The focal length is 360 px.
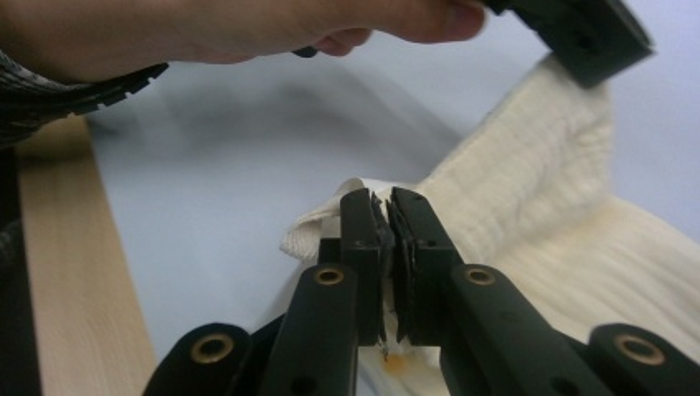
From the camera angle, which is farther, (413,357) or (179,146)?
(179,146)

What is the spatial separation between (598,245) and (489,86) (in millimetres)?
123

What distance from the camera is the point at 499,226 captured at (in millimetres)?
150

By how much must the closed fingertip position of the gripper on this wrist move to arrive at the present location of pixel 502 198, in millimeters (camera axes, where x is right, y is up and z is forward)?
(55, 8, 37)

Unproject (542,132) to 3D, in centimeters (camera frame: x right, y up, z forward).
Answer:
(8.4, 2.9, 15.4)

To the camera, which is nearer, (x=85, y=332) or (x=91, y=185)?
(x=85, y=332)

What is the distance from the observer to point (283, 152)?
207mm

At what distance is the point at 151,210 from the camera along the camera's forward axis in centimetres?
18.5

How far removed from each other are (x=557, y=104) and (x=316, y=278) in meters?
0.138

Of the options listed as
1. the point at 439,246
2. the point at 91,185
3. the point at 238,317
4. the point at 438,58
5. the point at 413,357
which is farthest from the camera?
the point at 438,58

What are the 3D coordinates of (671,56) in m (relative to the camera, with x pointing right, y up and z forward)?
(0.232, 0.102, 0.257)

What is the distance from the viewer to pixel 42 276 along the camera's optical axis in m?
0.166

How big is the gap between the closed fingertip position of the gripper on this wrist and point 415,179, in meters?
0.091

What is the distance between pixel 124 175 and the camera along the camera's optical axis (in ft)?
0.650

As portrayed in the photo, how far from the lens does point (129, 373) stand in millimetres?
144

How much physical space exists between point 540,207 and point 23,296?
240mm

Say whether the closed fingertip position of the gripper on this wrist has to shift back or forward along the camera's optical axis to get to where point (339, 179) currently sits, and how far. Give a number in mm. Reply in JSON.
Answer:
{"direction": "forward", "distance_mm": 85}

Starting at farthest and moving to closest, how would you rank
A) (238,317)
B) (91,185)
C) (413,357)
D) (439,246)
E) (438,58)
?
(438,58)
(91,185)
(238,317)
(413,357)
(439,246)

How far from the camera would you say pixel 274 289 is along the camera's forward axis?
16.2cm

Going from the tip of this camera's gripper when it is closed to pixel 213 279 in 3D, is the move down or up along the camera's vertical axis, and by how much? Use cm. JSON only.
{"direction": "down", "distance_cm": 2.9}

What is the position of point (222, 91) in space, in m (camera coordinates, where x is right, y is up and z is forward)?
(-0.084, 0.072, 0.238)

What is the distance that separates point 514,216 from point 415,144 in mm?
75

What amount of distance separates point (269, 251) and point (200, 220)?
4.2cm

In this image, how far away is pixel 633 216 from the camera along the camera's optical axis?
17.5 centimetres

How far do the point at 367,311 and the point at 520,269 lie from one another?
0.108 meters

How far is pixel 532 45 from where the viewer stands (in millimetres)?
265

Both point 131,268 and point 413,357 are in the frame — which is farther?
point 131,268
